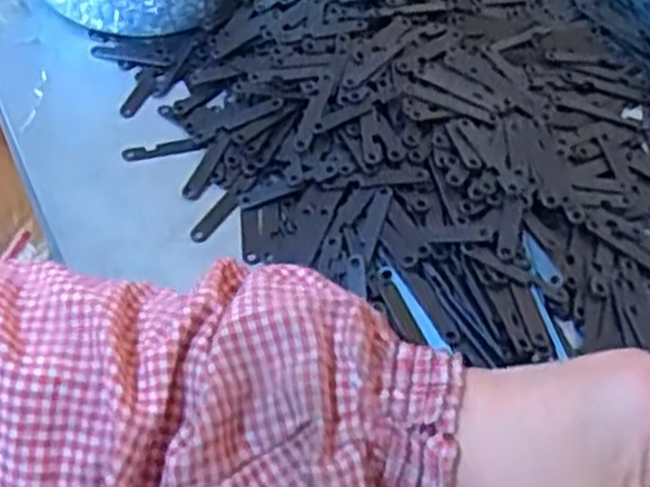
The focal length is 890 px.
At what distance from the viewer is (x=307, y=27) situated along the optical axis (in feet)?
1.682

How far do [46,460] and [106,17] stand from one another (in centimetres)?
30.1

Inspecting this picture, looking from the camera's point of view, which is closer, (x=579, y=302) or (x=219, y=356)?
(x=219, y=356)

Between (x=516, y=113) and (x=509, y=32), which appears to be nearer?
(x=516, y=113)

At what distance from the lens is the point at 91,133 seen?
47.2cm

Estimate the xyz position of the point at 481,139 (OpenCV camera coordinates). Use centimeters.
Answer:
(7.9, -5.4, 46.3)

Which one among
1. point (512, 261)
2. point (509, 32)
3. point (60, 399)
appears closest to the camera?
point (60, 399)

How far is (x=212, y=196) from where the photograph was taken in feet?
1.480

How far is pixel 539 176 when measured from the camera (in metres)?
0.458

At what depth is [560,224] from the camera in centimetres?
45.2

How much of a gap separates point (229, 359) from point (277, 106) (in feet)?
0.672

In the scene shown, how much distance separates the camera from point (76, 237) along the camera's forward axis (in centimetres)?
42.7

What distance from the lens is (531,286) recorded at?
0.428 m

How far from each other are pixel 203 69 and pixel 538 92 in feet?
0.620

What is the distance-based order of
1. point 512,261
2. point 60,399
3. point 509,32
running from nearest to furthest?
point 60,399
point 512,261
point 509,32

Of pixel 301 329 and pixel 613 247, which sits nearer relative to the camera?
pixel 301 329

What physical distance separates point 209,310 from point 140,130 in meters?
0.181

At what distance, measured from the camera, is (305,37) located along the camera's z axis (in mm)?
506

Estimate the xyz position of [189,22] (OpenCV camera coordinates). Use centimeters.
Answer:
(-8.1, -13.3, 52.3)

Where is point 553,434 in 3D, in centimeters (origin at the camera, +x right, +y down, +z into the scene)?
(7.1, 6.0, 29.7)

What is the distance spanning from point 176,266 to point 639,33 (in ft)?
1.072

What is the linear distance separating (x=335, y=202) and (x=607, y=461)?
192 mm

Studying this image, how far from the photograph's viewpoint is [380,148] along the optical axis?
458mm
